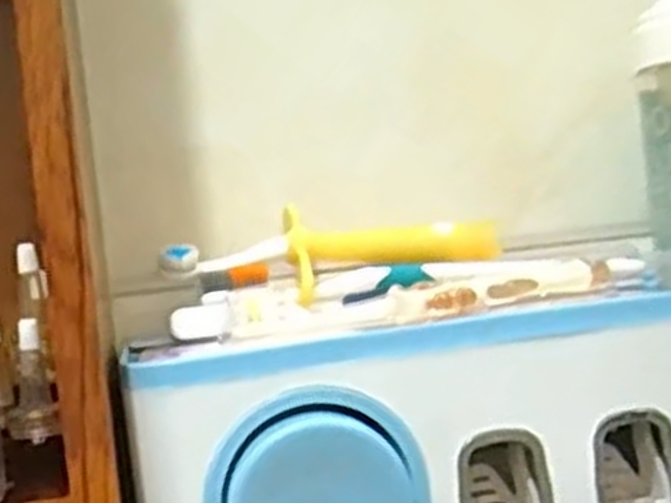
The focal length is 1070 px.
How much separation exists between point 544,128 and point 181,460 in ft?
0.793

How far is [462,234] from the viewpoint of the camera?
452mm

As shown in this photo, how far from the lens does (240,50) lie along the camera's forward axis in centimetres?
47.7

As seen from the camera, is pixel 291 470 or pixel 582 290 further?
pixel 582 290

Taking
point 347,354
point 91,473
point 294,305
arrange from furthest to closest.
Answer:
point 294,305 → point 347,354 → point 91,473

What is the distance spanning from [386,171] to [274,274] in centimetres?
8.2

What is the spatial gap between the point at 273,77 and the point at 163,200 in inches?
2.94

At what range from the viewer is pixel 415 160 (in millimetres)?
487

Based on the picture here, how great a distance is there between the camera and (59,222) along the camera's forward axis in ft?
1.152

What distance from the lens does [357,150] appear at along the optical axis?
1.581 feet

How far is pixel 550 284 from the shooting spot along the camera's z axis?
0.426 metres

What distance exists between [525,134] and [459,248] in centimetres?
8.5

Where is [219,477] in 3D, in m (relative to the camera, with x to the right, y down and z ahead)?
(-0.040, 0.079, 0.371)

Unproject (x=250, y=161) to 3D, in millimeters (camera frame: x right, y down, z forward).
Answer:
(-38, -40, 473)

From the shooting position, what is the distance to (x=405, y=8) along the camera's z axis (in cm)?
49.3

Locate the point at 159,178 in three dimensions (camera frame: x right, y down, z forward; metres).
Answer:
(-0.077, -0.032, 0.466)

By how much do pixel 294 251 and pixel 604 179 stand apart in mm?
163

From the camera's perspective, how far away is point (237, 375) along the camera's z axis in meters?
0.378

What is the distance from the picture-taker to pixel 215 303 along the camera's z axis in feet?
1.385

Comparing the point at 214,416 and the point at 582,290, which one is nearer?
the point at 214,416

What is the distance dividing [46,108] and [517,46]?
9.62 inches

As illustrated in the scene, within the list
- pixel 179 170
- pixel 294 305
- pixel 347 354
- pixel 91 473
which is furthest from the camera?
pixel 179 170

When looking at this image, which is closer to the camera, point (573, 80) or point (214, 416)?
point (214, 416)
